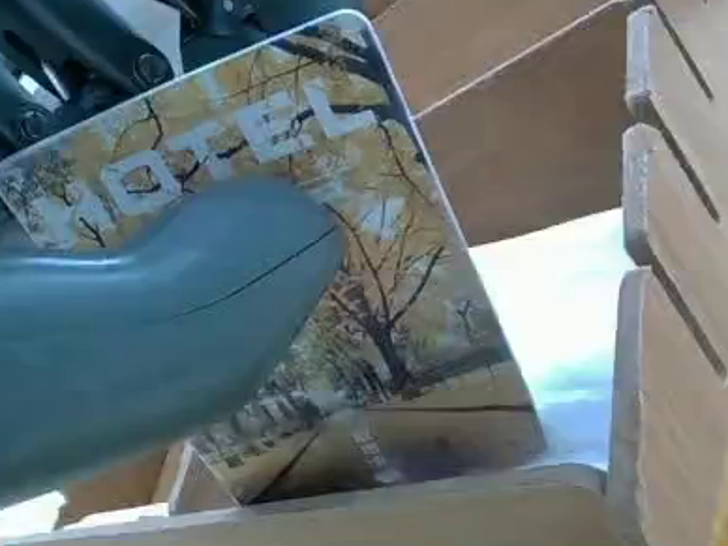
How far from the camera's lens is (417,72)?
0.208 m

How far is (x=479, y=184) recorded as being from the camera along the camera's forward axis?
6.52 inches

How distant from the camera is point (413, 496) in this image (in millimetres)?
112

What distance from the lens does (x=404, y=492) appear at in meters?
0.114

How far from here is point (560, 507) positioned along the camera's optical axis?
9.7 cm

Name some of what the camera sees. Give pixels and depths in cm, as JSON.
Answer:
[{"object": "hotel card", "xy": [389, 267], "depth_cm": 11.0}]

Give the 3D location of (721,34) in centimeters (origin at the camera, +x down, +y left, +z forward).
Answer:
(-4.4, -6.5, 15.2)

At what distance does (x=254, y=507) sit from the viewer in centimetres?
13.6

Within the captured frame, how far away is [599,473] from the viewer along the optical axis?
0.312 ft

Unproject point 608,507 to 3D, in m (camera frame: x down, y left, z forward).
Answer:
(0.025, -0.026, 0.091)

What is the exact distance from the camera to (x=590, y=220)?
15.8cm
